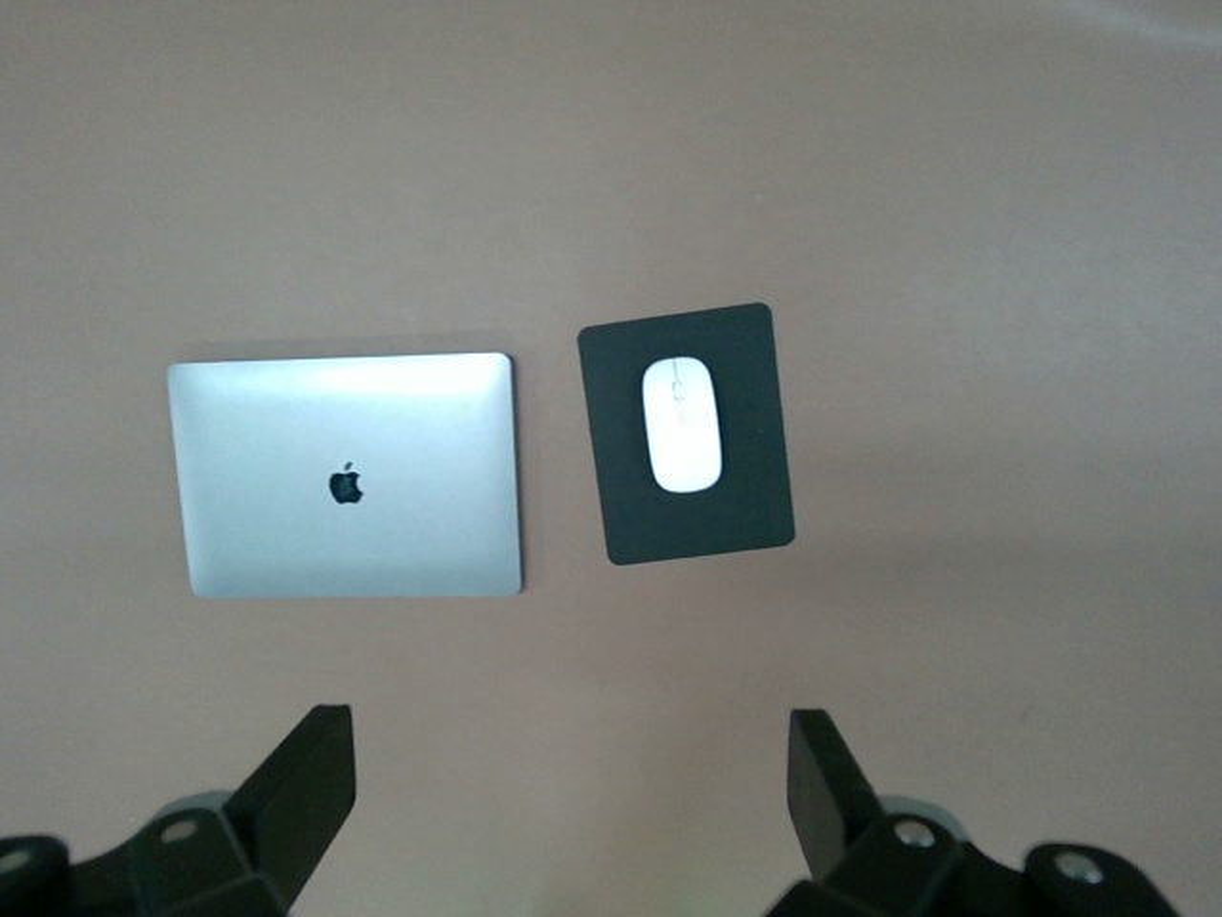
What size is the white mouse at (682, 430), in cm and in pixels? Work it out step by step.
True size ≈ 11.2 cm
Edges: (674, 358), (690, 491)
Apparent size = √((690 - 674)² + (491 - 358)²) = 134 px
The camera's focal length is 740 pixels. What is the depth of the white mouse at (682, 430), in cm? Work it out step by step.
Distance from the camera = focal length × true size / apparent size = 740 × 11.2 / 134 = 61.9 cm
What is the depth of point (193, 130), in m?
0.622
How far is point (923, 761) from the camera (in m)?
0.662
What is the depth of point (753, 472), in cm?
63.6
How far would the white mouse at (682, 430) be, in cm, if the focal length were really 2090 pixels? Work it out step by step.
Distance from the camera = focal length × true size / apparent size = 2090 × 11.2 / 134 = 174.7 cm
